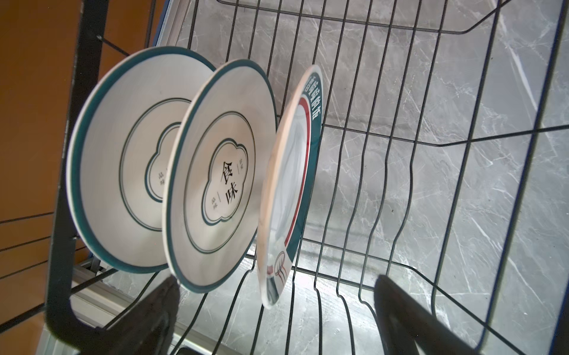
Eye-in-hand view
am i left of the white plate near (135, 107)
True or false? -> False
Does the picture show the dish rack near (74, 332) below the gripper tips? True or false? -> True.
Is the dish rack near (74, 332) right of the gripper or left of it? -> I'm going with left.
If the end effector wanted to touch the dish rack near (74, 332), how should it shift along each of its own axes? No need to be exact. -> Go 0.14 meters to the left, 0.06 meters down and 0.02 meters forward.
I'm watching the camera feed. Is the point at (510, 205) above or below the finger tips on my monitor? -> The point at (510, 205) appears above the finger tips in the picture.
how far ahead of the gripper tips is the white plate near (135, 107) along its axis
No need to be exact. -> About 0.08 meters along the axis.
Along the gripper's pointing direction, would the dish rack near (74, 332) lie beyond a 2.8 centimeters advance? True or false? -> False
